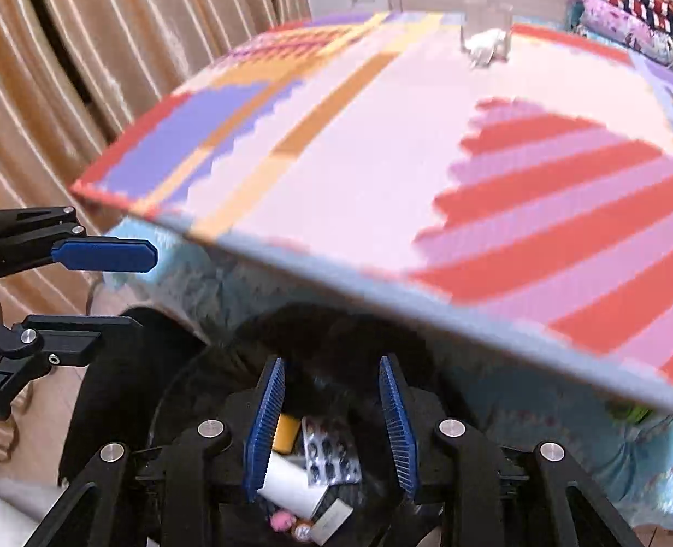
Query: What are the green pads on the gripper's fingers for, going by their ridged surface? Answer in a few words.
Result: The pads are blue, not green.
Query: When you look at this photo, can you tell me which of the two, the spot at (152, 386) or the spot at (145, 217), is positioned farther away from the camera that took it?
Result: The spot at (152, 386).
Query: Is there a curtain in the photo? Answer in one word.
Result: Yes
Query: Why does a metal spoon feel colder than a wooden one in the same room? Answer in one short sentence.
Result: Metal conducts heat away from your hand faster than wood does.
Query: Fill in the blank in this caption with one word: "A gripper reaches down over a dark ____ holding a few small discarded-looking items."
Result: Bin
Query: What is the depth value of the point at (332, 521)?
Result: 30.3 cm.
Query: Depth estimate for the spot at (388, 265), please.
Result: 14.6 cm.
